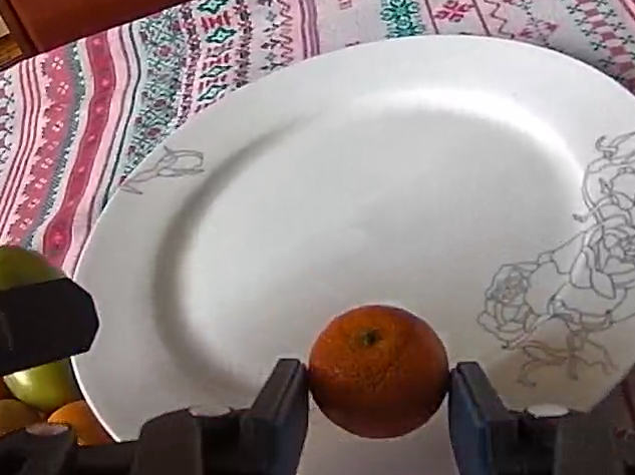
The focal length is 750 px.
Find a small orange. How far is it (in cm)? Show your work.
Location: (376, 368)
Endpoints: (378, 306), (378, 438)
Span in pixels = 438 - 306 = 132 px
Real span ~ 2.5 cm
Distance from the camera = focal length * real span / span in pixels = 750 * 2.5 / 132 = 14.2 cm
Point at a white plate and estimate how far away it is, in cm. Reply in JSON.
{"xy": [488, 186], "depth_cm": 24.9}
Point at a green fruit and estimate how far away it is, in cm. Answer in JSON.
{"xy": [53, 386], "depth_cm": 21.9}
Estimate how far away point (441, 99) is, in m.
0.29
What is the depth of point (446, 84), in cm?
28.8
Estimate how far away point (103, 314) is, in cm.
23.5
